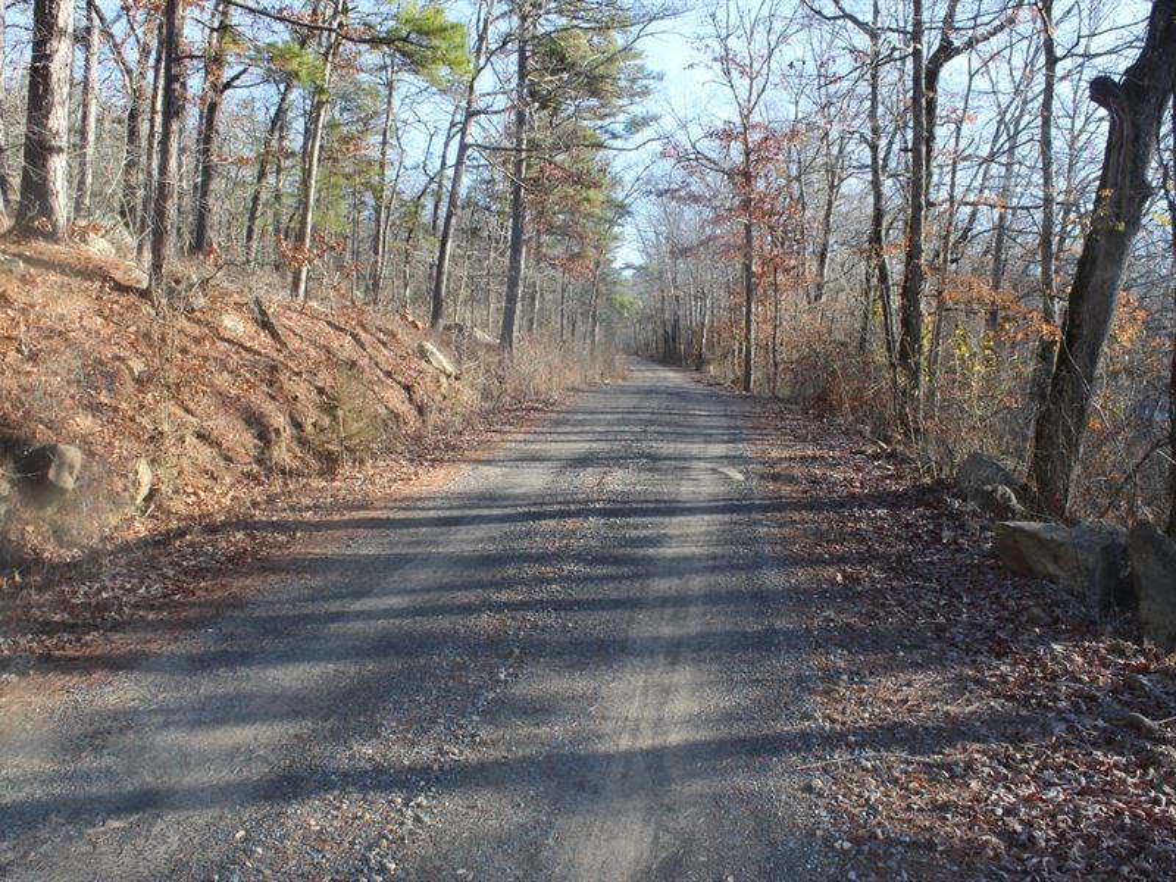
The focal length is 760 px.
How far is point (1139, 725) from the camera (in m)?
4.285
